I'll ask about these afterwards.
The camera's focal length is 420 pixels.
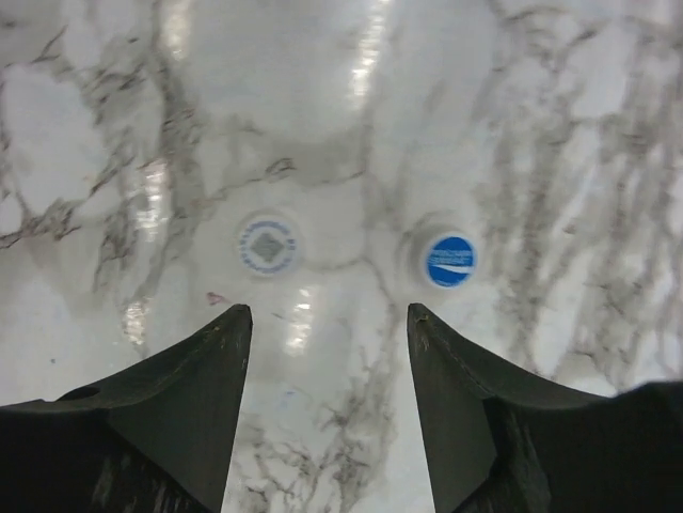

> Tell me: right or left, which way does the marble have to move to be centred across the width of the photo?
right
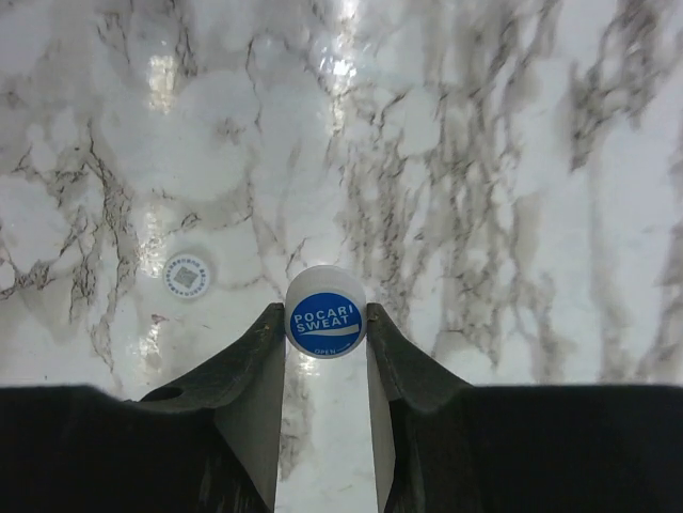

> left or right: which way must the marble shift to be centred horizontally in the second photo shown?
left
